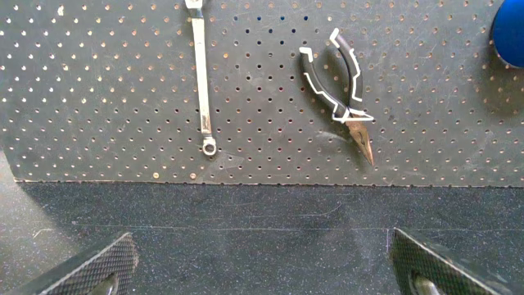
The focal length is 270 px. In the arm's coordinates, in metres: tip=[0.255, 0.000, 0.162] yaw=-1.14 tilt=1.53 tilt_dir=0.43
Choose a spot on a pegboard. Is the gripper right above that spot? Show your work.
Pegboard: at (123, 97)
Spot straight below the gripper: below the image
Error right in the image ≈ -0.182 m
Error up in the image ≈ 0.242 m
Image right, in the arm's axes = (cos(yaw), sin(yaw)) = (cos(-1.14), sin(-1.14)) = (0.418, -0.909)
Image up, in the arm's axes = (-sin(yaw), cos(yaw)) = (0.909, 0.418)
Move = error right * image right + error up * image up = -0.182 * (0.418, -0.909) + 0.242 * (0.909, 0.418) = (0.144, 0.267) m
Target = tip + move = (0.255, 0.000) + (0.144, 0.267) = (0.399, 0.267) m
Distance to move = sqrt(0.144^2 + 0.267^2) = 0.303 m
Lined up (within 0.02 m)? 0.303 >= 0.02, so no
